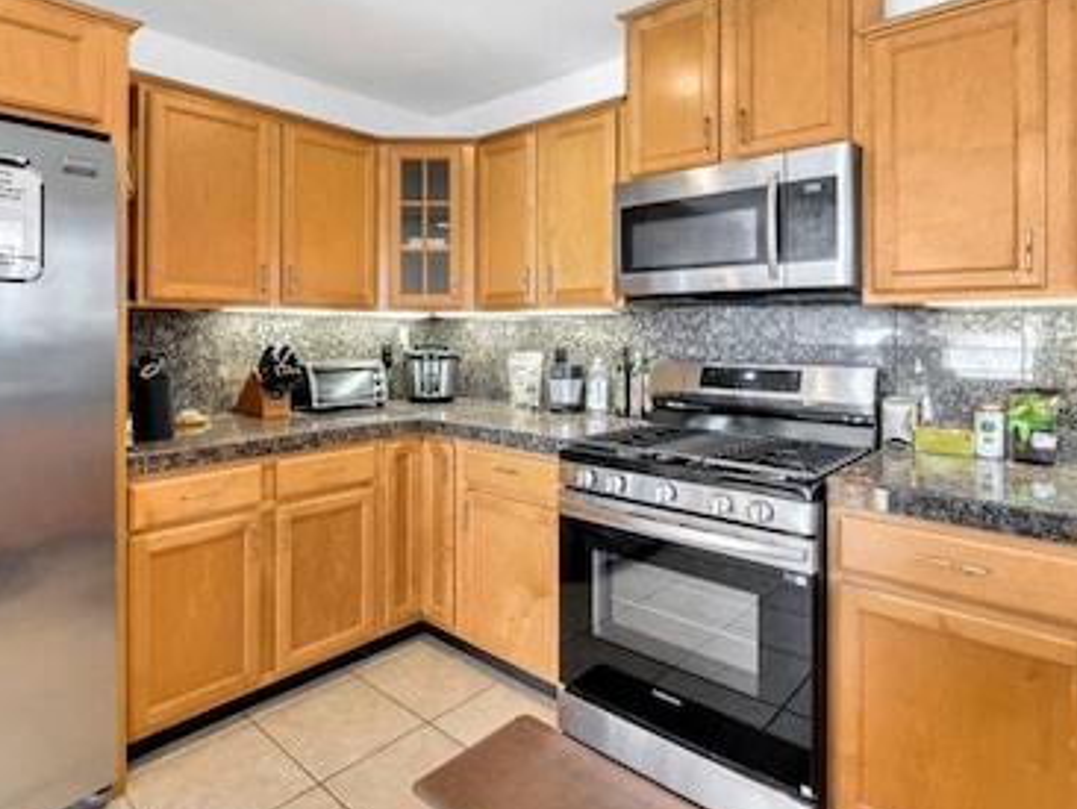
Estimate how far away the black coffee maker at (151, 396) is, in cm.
226.2
